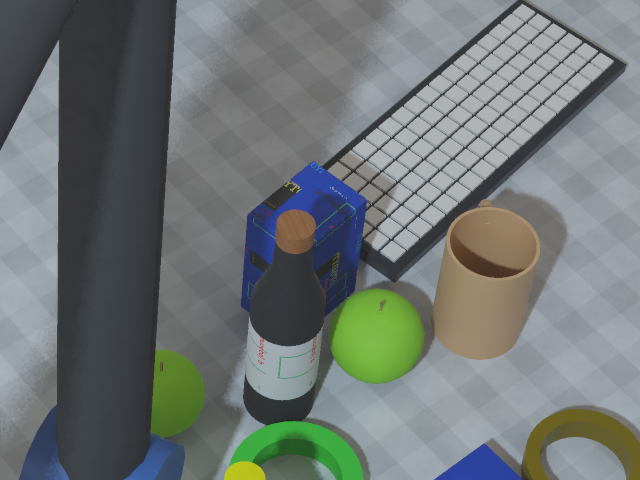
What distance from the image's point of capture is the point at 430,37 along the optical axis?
81.22 inches

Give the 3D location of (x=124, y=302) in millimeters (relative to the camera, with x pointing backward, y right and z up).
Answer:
(-1342, -124, -40)

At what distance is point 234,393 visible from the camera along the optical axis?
1.781m

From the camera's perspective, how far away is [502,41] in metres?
2.045

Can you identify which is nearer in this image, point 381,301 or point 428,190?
point 381,301

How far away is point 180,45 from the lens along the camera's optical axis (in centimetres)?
203.1

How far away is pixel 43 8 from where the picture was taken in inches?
39.63

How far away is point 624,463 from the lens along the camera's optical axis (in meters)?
1.758

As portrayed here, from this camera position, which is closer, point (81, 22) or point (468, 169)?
point (81, 22)

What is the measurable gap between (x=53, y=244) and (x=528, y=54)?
19.79 inches

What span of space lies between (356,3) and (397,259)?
0.335 metres

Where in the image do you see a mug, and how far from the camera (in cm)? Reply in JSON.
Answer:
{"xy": [479, 301], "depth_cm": 175.9}

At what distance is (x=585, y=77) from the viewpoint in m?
2.024

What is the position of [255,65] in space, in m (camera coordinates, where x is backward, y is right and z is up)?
(-2.022, -0.062, 0.167)

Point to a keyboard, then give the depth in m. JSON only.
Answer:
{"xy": [467, 131], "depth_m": 1.965}

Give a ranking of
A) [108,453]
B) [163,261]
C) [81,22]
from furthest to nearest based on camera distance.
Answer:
[163,261]
[108,453]
[81,22]

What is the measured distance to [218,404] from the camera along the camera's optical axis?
1.772 metres

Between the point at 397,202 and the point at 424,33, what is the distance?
0.764ft

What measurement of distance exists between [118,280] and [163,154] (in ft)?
0.323
